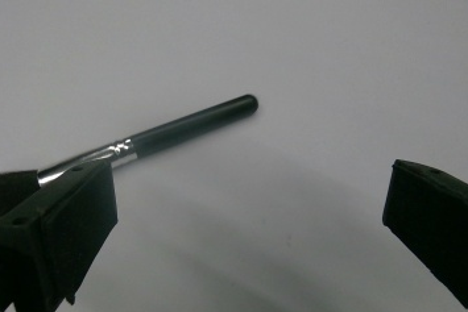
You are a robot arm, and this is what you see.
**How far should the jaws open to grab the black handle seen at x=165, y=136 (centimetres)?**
About 1.1 centimetres

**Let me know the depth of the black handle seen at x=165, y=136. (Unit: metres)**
About 0.148 metres

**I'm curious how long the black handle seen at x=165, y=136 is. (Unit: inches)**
About 2.8 inches

